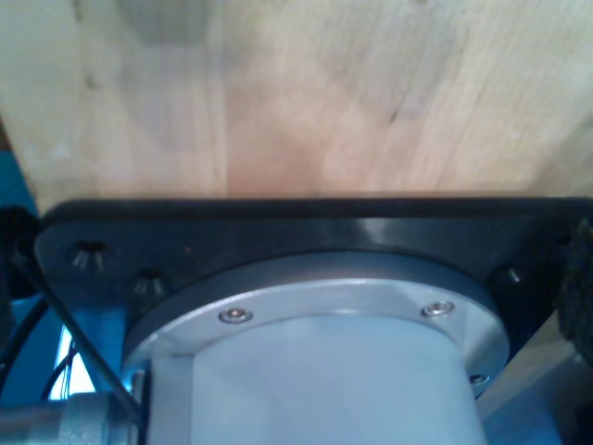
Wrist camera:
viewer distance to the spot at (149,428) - 141 mm
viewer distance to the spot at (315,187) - 128 mm
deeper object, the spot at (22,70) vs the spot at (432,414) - the spot at (432,414)
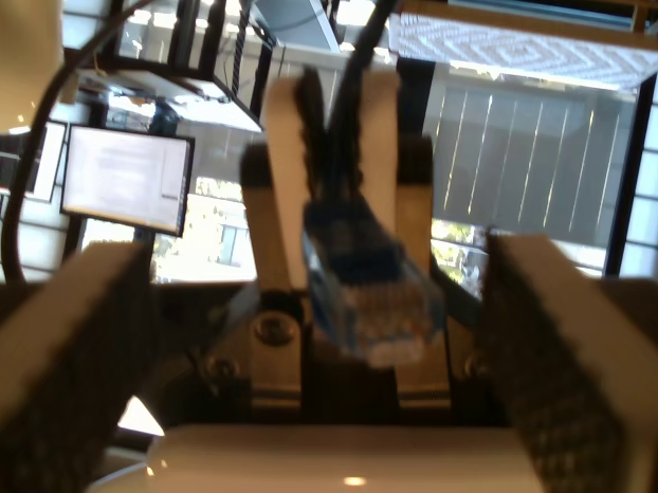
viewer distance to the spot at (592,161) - 2440 mm
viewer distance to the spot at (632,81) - 2153 mm
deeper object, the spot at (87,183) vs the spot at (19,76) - the spot at (87,183)
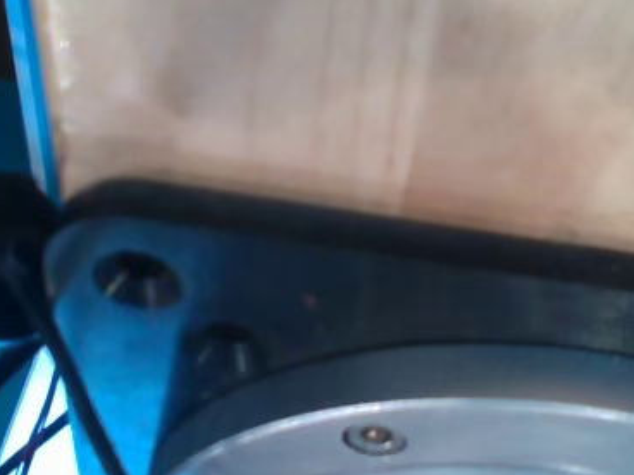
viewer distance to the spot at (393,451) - 141 mm
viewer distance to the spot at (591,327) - 129 mm
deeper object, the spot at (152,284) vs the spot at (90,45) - the spot at (152,284)
